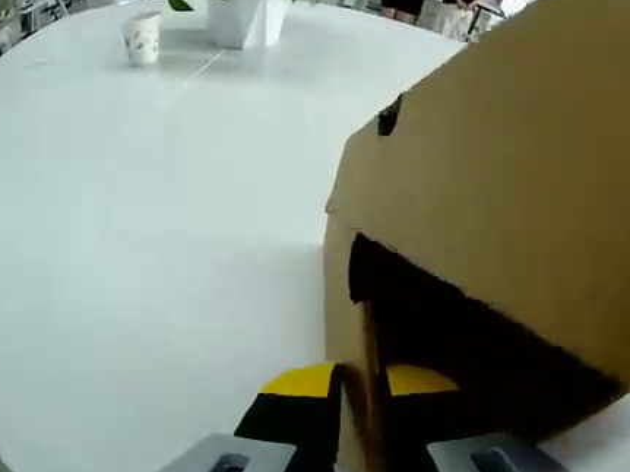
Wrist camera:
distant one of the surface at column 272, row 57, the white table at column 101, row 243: surface at column 272, row 57
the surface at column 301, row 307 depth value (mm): 194
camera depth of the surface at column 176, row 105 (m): 0.32
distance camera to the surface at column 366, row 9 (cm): 239
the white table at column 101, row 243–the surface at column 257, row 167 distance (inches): 6
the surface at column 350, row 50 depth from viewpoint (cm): 51
